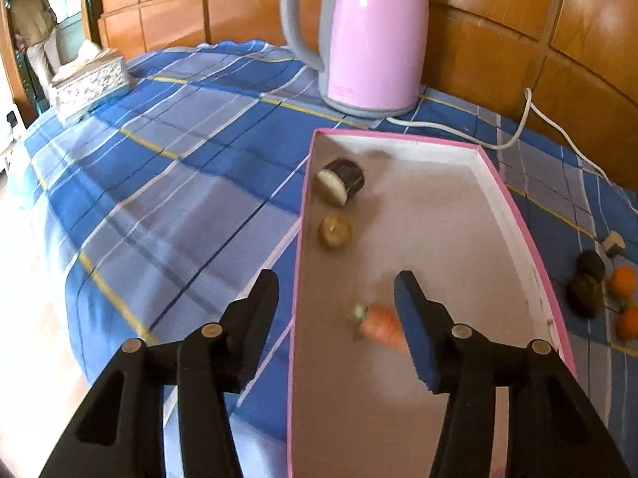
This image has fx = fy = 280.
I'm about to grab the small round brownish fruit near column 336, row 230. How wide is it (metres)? 0.025 metres
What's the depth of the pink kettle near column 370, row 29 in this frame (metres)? 0.284 metres
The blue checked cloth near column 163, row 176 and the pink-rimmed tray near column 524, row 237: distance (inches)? 14.3 inches
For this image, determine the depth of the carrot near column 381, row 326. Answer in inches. 6.2 inches
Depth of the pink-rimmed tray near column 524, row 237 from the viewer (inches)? 8.1 inches
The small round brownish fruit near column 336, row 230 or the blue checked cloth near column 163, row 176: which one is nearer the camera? The small round brownish fruit
